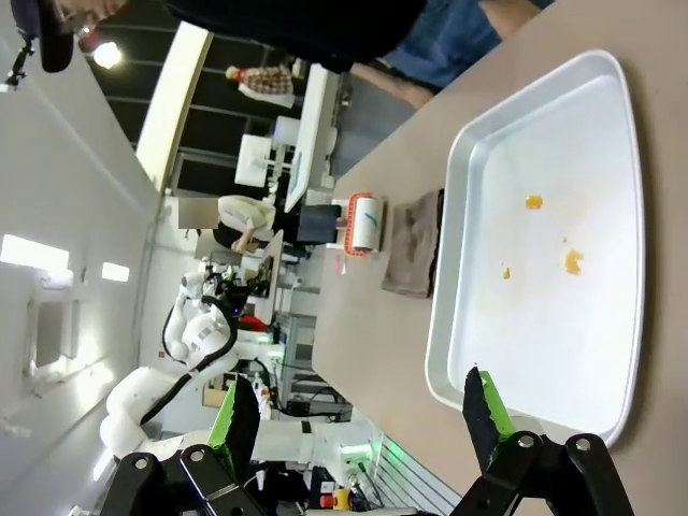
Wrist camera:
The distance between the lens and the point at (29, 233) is 2.03 m.
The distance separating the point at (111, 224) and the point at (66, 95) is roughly 1.87 m.
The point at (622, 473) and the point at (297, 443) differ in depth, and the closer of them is the point at (622, 473).
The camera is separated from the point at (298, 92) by 4.86 m.
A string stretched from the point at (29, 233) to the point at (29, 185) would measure 0.33 m.
